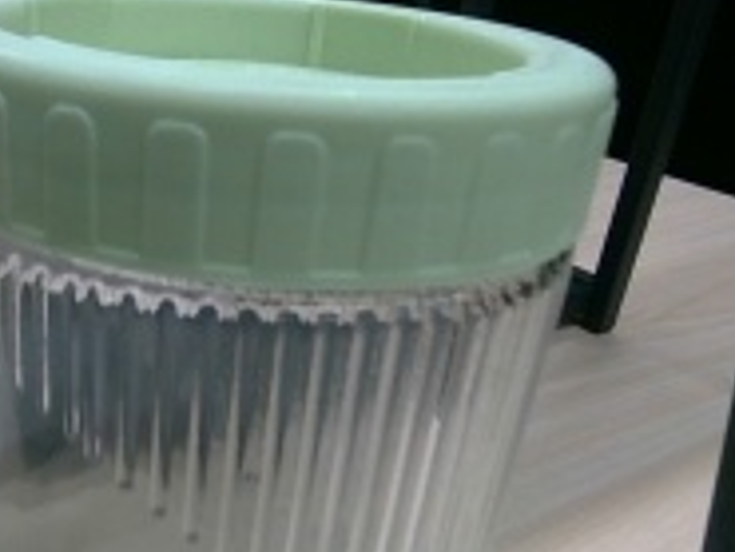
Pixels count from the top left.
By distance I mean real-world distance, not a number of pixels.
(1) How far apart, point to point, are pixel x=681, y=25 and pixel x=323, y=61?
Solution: I get 9.0 inches.
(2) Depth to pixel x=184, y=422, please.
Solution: 3.2 inches, roughly.
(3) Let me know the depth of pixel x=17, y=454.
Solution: 3.5 inches.
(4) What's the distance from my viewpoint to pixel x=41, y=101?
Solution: About 2.8 inches from the camera.
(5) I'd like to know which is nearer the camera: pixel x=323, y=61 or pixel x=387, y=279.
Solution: Pretty sure it's pixel x=387, y=279.
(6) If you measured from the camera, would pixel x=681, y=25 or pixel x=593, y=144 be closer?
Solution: Should be pixel x=593, y=144.
